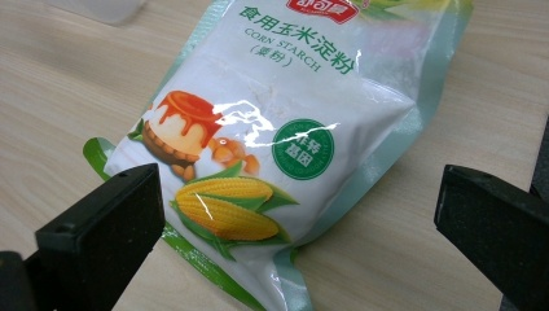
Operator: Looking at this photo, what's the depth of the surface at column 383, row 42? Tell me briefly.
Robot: Around 13.0 centimetres.
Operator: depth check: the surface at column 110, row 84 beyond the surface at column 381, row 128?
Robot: Yes.
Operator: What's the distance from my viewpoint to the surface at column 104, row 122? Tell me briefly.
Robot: Maybe 20.6 centimetres.
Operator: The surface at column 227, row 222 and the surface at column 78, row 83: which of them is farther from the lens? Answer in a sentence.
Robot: My answer is the surface at column 78, row 83.
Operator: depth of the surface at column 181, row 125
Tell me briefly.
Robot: Roughly 12.7 centimetres.
